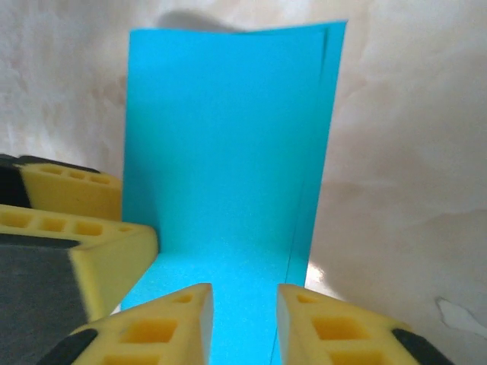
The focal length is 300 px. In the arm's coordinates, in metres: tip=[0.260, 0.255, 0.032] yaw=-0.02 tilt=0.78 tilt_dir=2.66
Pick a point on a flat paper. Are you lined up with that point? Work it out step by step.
Flat paper: pixel (228, 137)
Going straight down, the gripper lands at: (284, 276)
Offset right in the picture ~ -0.024 m
Offset up in the picture ~ 0.051 m
Picture right, in the arm's axes = (cos(yaw), sin(yaw)) = (cos(-0.02), sin(-0.02)) = (1.000, -0.020)
Picture up, in the arm's axes = (-sin(yaw), cos(yaw)) = (0.020, 1.000)
Move = offset right * picture right + offset up * picture up = -0.024 * (1.000, -0.020) + 0.051 * (0.020, 1.000) = (-0.023, 0.051) m
Goal = tip + move = (0.260, 0.255) + (-0.023, 0.051) = (0.237, 0.306) m
Distance to move = sqrt((-0.023)**2 + 0.051**2) = 0.056 m
Lined up (within 0.02 m)? 0.056 >= 0.02, so no
